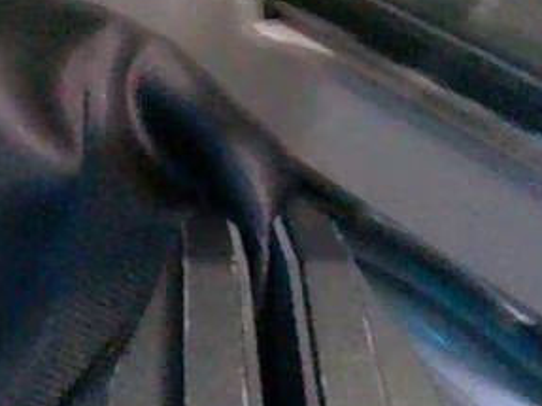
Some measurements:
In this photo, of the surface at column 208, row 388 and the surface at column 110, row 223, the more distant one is the surface at column 110, row 223.
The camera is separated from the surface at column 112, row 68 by 121 mm.
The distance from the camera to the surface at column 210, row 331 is 81 mm.
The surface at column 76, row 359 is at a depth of 100 mm.
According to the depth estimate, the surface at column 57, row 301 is 105 mm from the camera.
